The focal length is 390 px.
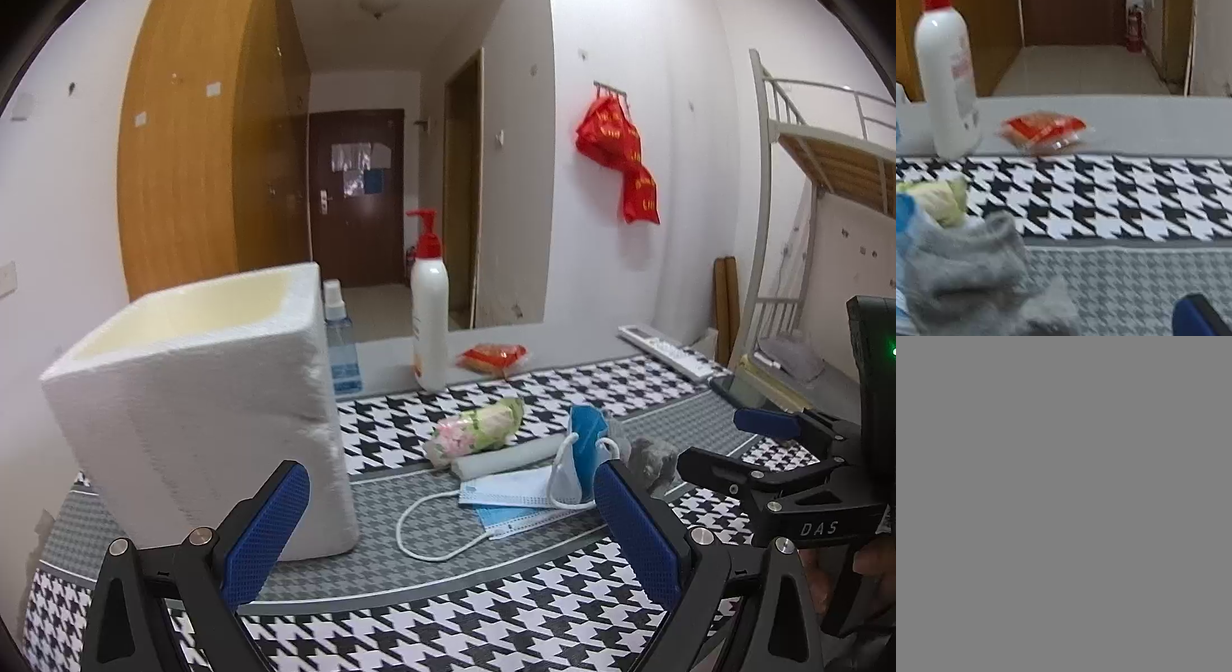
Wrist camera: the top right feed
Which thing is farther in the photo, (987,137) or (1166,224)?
(987,137)

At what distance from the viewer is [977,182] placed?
34.1 cm

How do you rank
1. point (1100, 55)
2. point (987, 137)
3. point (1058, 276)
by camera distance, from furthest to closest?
point (1100, 55)
point (987, 137)
point (1058, 276)

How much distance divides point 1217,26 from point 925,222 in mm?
1694

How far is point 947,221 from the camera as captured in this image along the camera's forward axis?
0.885ft

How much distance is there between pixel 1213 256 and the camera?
253 mm

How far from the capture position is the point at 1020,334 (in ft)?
0.515

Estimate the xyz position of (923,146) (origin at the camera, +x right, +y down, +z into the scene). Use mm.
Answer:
(-153, -25, 406)

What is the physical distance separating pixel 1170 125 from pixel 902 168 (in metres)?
0.296

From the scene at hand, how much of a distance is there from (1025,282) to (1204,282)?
0.380 ft

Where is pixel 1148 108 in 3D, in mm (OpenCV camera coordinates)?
(105, -73, 471)

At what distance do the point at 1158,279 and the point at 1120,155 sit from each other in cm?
16.1

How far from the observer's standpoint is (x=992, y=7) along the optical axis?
2632 millimetres

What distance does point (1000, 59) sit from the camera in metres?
2.874

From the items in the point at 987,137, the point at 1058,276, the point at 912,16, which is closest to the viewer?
the point at 1058,276

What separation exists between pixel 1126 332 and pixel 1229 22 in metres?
1.519

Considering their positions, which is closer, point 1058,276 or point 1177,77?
point 1058,276

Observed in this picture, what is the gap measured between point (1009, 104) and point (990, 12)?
2336mm

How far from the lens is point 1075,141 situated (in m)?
0.397

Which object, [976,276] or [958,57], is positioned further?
[958,57]

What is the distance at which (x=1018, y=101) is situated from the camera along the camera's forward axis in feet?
1.650

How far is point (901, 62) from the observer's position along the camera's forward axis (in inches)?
53.83

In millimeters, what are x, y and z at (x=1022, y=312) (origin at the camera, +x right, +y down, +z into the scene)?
(-17, 63, 159)
